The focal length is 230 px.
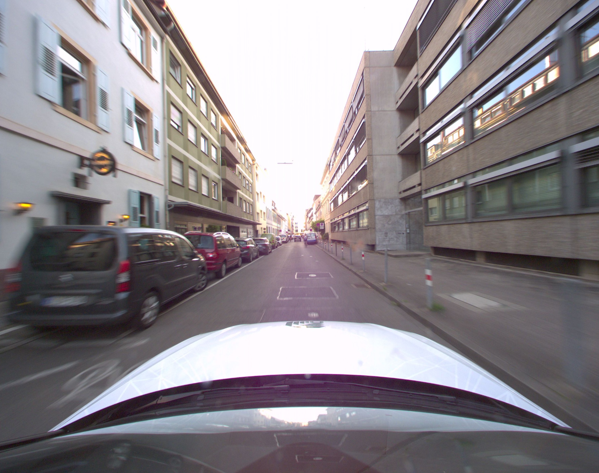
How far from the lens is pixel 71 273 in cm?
353

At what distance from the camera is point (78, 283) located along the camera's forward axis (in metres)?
3.52

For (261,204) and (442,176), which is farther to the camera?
(261,204)

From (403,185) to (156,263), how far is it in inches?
583

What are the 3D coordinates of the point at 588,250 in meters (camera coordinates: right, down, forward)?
(6.83, 0.33, 5.40)

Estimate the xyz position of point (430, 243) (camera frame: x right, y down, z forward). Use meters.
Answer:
(6.90, 0.36, 12.14)

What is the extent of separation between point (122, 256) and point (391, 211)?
1521 centimetres

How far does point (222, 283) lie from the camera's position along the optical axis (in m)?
7.90

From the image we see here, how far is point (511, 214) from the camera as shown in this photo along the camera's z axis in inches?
290

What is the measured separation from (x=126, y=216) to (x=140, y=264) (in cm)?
645

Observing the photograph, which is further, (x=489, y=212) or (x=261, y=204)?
(x=261, y=204)

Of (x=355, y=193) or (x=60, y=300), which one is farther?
(x=355, y=193)

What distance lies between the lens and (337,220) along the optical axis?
29697mm

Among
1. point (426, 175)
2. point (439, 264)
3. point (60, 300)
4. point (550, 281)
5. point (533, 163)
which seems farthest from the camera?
point (426, 175)

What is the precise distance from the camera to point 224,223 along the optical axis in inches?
799

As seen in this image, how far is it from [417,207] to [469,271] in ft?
29.4

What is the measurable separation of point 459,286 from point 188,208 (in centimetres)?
1254

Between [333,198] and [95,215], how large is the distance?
1073 inches

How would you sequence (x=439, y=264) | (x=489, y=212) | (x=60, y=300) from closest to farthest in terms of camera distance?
(x=60, y=300), (x=489, y=212), (x=439, y=264)

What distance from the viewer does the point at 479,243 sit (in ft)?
28.6

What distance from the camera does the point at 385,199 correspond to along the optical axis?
624 inches

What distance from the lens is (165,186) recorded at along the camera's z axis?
459 inches

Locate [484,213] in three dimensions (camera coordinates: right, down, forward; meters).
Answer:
(6.88, -0.85, 8.52)
